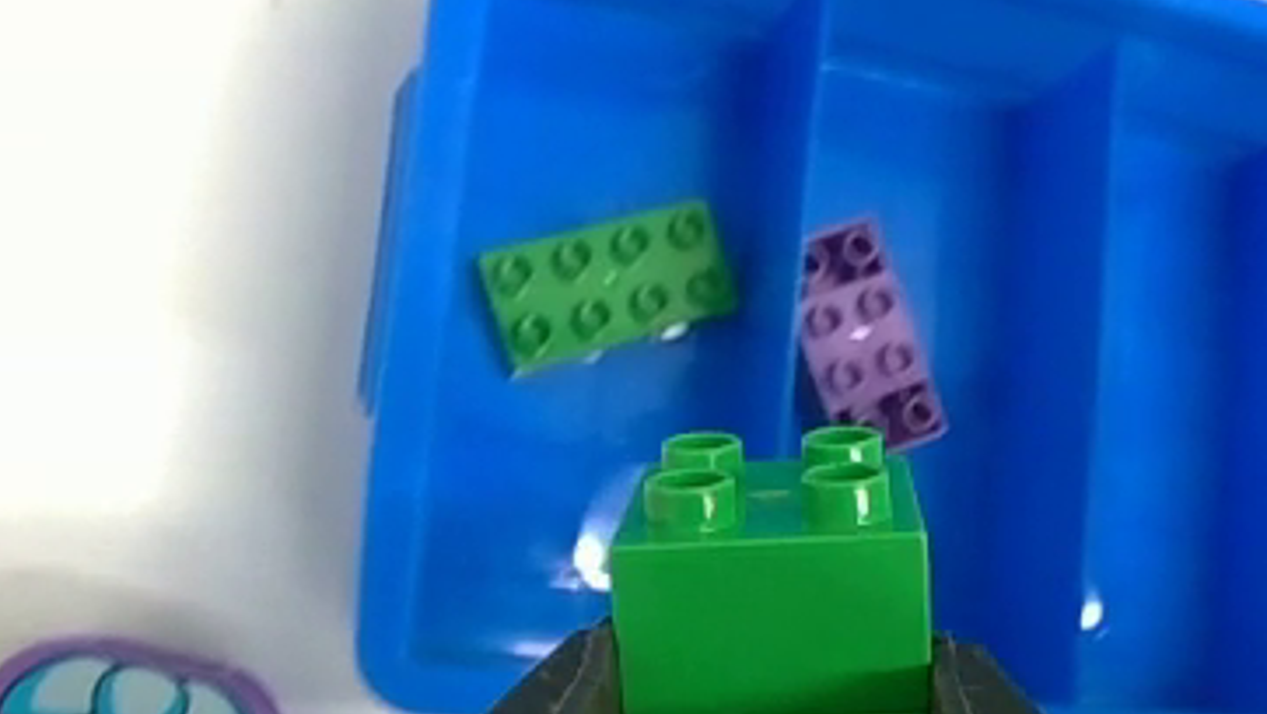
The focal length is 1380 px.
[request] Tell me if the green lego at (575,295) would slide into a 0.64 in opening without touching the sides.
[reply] no
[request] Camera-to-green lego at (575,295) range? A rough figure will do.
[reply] around 14 in
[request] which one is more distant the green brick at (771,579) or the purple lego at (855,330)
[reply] the purple lego
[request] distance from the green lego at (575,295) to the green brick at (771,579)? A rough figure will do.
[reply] around 9 in
